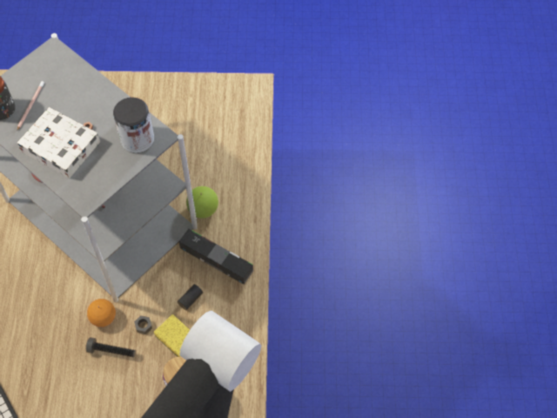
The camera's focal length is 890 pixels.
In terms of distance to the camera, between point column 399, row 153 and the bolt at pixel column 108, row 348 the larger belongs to point column 399, row 153.
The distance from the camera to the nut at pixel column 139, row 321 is 7.2 ft.
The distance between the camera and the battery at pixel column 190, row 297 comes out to 7.2 ft.
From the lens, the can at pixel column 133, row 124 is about 6.0 ft away.
